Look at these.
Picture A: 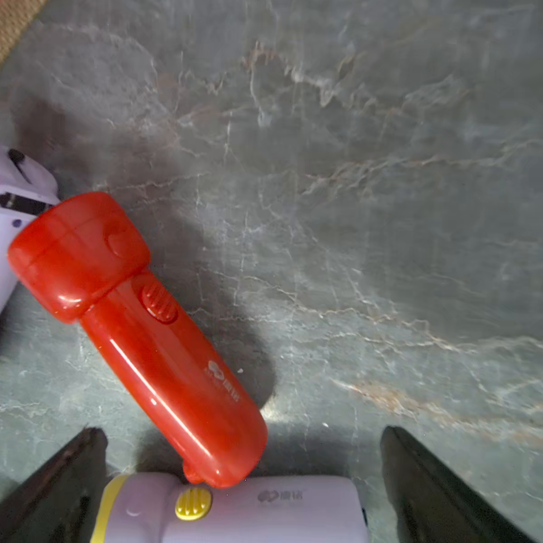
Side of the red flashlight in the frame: left.
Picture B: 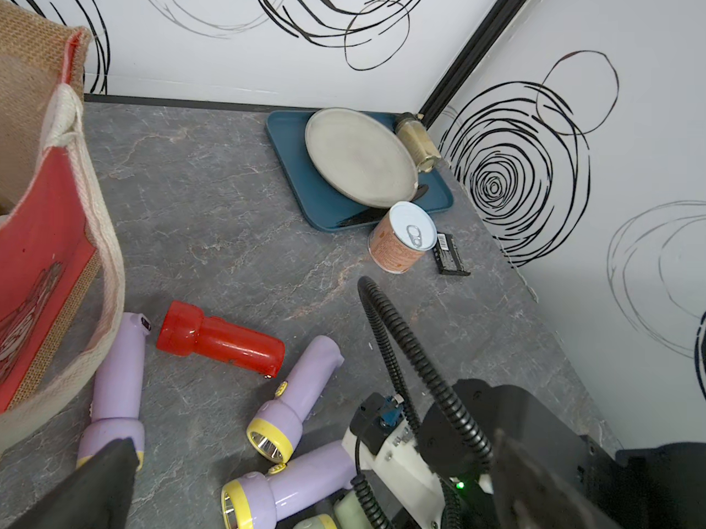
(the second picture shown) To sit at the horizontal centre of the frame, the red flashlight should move right.
